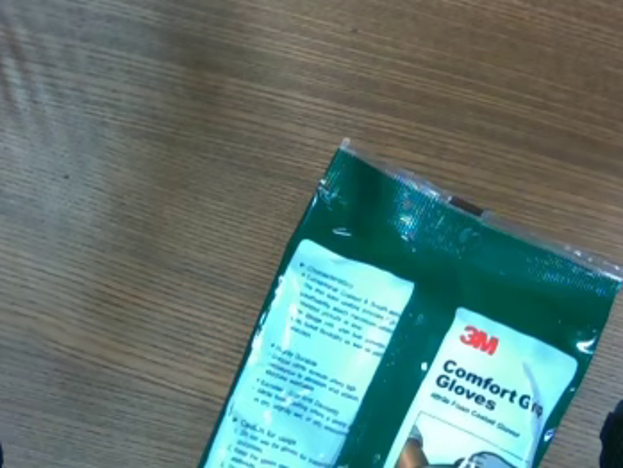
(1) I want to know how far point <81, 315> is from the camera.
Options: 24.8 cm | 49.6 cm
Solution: 24.8 cm
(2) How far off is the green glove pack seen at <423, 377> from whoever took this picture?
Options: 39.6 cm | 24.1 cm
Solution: 24.1 cm
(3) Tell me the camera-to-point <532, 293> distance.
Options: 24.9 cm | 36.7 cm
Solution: 24.9 cm
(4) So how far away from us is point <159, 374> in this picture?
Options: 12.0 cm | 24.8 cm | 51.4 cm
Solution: 24.8 cm
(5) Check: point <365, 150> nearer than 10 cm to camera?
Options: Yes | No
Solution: No
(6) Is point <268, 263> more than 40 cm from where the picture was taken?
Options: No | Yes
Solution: No
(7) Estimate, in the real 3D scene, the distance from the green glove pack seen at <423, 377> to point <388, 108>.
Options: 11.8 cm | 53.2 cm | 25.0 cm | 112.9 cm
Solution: 11.8 cm
